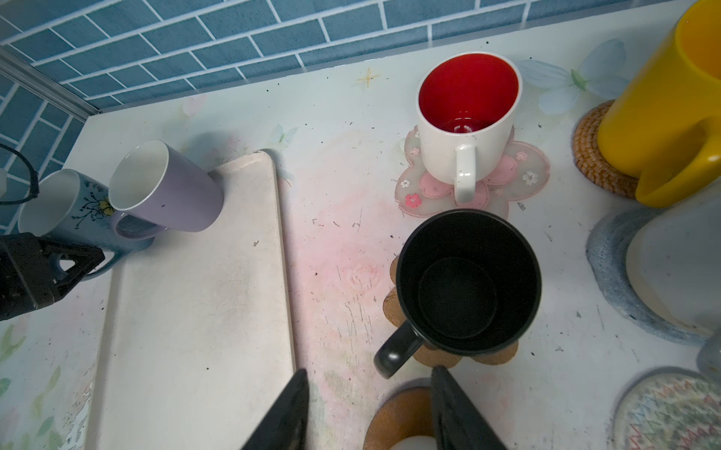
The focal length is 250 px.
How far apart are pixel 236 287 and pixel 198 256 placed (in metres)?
0.09

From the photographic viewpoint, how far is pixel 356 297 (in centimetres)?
27.3

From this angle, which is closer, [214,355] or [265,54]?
[214,355]

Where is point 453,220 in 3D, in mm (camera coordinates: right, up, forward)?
(62, 8, 174)

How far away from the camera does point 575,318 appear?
8.42 inches

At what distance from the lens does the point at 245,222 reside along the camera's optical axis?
1.144ft

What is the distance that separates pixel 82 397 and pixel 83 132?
0.54m

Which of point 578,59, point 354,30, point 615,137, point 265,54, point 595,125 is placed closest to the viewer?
point 615,137

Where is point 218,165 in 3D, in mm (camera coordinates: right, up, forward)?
(-232, 102, 405)

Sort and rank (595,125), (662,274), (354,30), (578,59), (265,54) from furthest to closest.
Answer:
1. (265,54)
2. (354,30)
3. (578,59)
4. (595,125)
5. (662,274)

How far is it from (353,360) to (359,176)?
0.20 meters

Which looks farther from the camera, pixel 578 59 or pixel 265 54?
pixel 265 54

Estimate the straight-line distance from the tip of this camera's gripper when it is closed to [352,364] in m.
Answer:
0.17

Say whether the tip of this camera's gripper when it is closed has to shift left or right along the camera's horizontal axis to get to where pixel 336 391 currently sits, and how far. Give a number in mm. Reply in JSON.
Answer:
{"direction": "left", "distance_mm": 27}

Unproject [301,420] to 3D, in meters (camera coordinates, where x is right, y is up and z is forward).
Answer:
(-0.021, -0.058, 0.084)

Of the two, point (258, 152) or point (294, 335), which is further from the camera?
point (258, 152)

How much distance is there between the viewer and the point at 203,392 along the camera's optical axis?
0.935 ft

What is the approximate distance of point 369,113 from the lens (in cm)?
35.5

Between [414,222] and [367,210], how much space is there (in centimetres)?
5.8

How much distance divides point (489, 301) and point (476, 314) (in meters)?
0.02

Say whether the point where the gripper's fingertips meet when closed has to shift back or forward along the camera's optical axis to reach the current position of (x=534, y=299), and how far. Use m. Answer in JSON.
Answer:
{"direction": "forward", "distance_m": 0.045}

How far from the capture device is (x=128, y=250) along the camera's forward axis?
35.2 centimetres

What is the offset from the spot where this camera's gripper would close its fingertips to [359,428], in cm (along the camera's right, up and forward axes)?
(-0.4, -11.6, 13.6)

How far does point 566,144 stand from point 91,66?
826mm

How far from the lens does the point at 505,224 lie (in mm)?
153

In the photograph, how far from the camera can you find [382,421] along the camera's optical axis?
0.22 m

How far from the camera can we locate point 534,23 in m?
0.34
